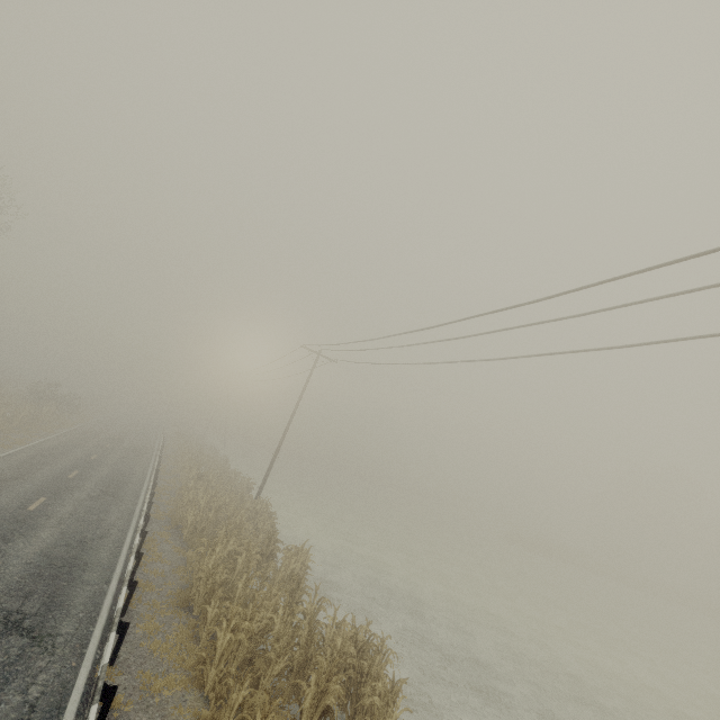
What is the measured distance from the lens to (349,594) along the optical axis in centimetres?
1688

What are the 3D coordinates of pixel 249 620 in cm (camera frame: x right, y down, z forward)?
(-285, 671, 927)

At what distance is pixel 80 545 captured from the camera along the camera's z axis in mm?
12492

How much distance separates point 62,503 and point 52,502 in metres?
0.36

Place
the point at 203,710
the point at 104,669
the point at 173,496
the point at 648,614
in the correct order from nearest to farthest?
the point at 104,669, the point at 203,710, the point at 173,496, the point at 648,614

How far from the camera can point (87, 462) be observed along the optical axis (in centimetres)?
2288

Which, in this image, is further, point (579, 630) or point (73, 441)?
point (73, 441)

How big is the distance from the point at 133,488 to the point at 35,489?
5362 mm

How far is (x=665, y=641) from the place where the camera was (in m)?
28.2

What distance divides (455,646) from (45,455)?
24900mm

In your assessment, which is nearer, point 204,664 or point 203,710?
point 203,710

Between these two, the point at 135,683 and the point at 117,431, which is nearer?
the point at 135,683

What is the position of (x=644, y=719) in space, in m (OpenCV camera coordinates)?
(11.24, 14.23, 14.25)

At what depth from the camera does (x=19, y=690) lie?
661cm

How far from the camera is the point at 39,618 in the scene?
8516mm

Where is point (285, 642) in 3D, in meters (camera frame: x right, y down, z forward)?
(-2.02, 7.65, 9.73)

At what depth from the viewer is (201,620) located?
10.5 meters

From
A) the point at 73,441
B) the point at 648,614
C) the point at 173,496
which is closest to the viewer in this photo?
the point at 173,496
